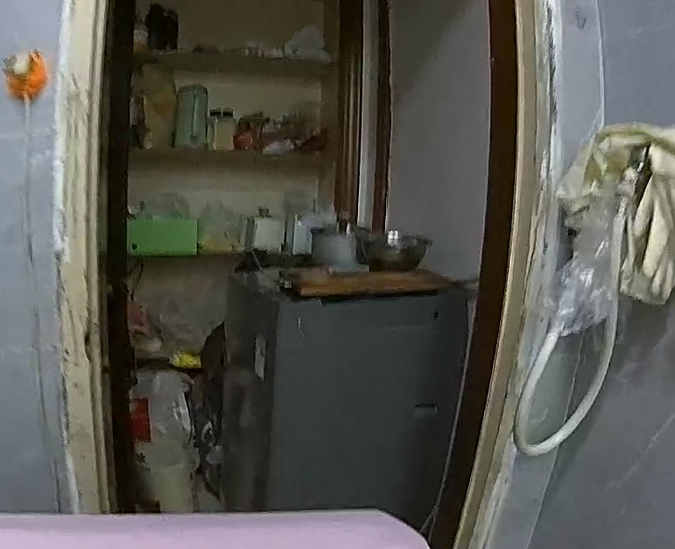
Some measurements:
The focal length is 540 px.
<question>What is the depth separation between the spot at pixel (101, 446) and the spot at pixel (187, 431), the farther of the two?
(1) 43 centimeters
(2) 89 centimeters</question>
<answer>2</answer>
<question>Is the spot at pixel (277, 504) set back farther from the camera than the spot at pixel (259, 170)?
(1) No
(2) Yes</question>
<answer>1</answer>
<question>i need the depth for the spot at pixel (157, 262)
(1) 282 centimeters
(2) 199 centimeters
(3) 98 centimeters
(4) 140 centimeters</question>
<answer>2</answer>
<question>Estimate how far from the lens the spot at pixel (482, 81) is.
(1) 69 centimeters
(2) 129 centimeters</question>
<answer>2</answer>
<question>Is the spot at pixel (180, 341) more than 300 centimeters from where the picture was taken?
(1) Yes
(2) No</question>
<answer>2</answer>
